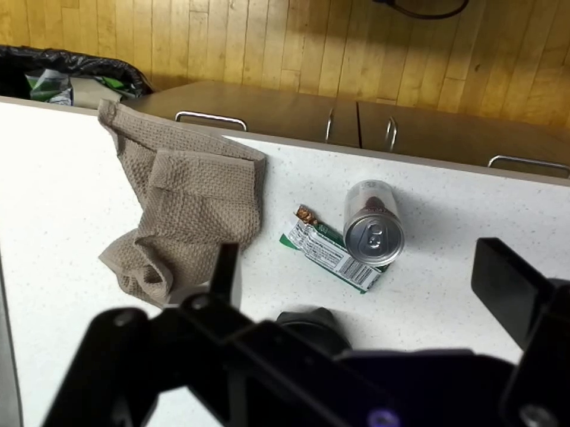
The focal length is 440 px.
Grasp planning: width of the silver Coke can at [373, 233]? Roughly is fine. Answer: 5 cm.
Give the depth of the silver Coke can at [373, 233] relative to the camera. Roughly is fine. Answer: 40 cm.
